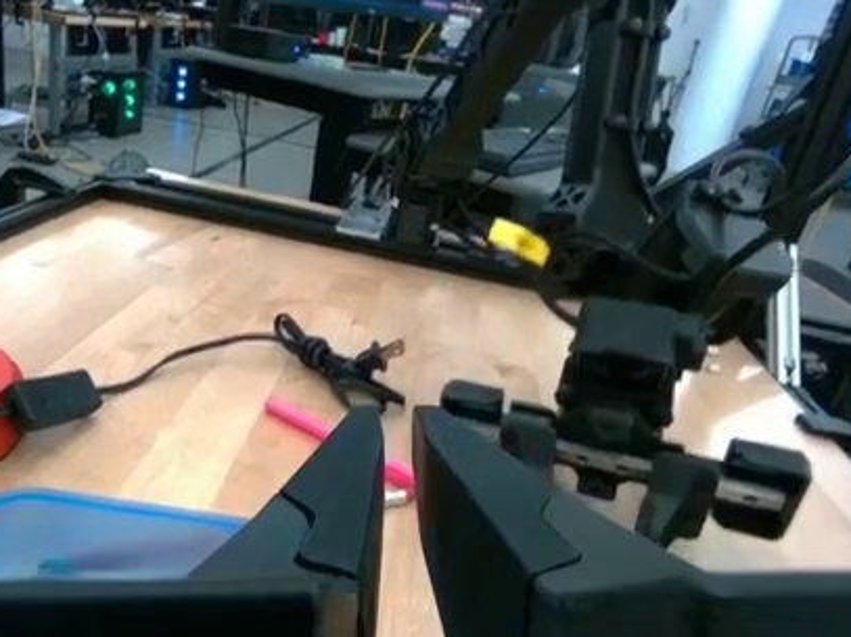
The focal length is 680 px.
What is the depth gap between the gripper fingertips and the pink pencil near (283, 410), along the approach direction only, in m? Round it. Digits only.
0.29

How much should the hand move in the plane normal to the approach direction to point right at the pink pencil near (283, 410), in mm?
left 40, then down 155

